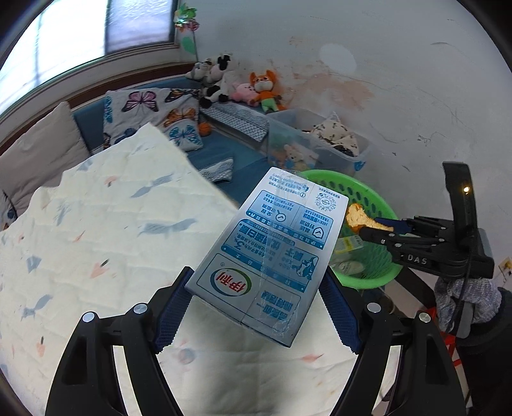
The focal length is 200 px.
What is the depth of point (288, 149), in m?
0.806
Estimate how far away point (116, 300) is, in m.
0.183
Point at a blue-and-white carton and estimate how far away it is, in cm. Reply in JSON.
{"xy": [262, 273], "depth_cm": 10.0}
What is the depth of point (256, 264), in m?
0.103
